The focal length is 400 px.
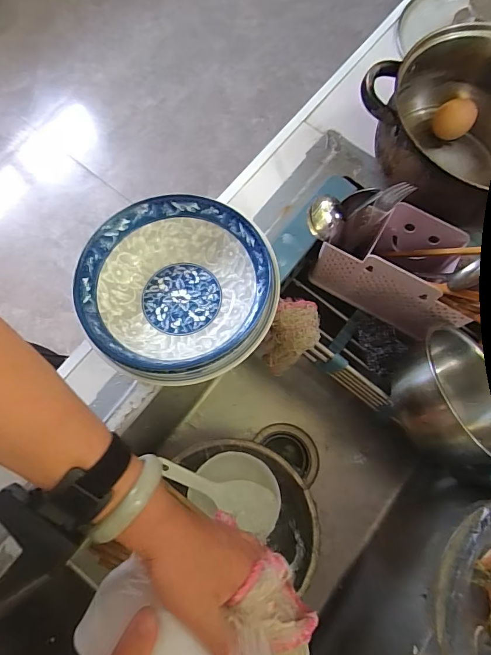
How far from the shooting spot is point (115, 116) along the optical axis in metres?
1.511

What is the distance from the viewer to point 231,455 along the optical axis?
1.864ft

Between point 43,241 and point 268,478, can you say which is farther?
point 43,241

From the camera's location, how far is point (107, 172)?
148.6 centimetres

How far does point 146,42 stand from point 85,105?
0.387 m

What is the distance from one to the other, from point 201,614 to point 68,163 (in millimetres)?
1530

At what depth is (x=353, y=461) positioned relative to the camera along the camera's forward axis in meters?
0.629

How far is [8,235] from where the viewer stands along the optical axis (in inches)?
53.57

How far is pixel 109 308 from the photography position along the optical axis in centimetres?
40.1

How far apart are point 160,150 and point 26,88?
59.9 centimetres

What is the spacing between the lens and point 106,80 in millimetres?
1553

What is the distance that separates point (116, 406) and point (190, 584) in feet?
0.662

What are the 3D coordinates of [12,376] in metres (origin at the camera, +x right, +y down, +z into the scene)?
(-0.148, 0.031, 0.256)

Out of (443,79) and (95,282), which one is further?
(443,79)

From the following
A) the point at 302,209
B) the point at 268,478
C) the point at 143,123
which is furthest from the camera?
the point at 143,123

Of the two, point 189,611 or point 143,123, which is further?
point 143,123

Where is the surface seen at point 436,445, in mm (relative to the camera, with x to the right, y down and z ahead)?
(195, 121, 413)

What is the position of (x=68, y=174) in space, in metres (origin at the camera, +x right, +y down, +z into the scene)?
(-0.629, -0.542, 1.435)

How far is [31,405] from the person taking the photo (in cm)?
26.1

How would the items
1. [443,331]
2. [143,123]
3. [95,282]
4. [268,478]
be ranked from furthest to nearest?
[143,123] > [268,478] > [443,331] > [95,282]

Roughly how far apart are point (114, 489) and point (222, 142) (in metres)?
1.407

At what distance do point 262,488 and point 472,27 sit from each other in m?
0.605

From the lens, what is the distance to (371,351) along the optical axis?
1.674 ft
